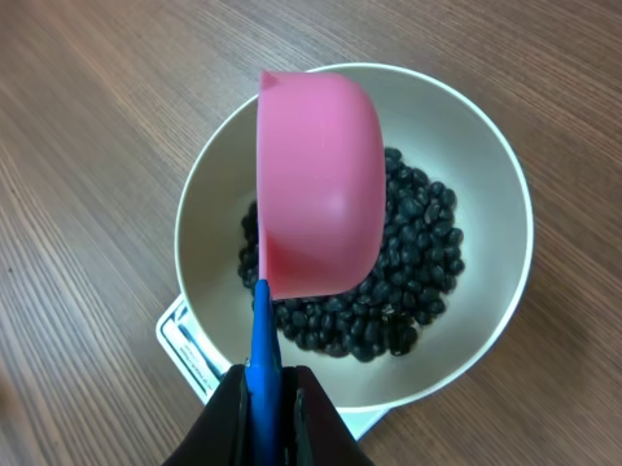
1. I want to know how far the surface at (315, 369) is from the camera.
It's about 0.228 m away.
2. Straight-line distance, the surface at (232, 65) to the surface at (487, 386)?
About 0.311 m, straight-line.
3. Which lies at a shorter distance from the camera: the surface at (8, 201) or the surface at (487, 386)?
The closer one is the surface at (487, 386).
4. I'd like the distance from the camera to the surface at (285, 347).
Roughly 0.244 m from the viewpoint.
5. What depth would a depth sensor at the camera report for the surface at (375, 396)?
0.190 m from the camera.
6. Work out how far the surface at (407, 387) is from the camera's viewpoint.
Around 0.188 m.
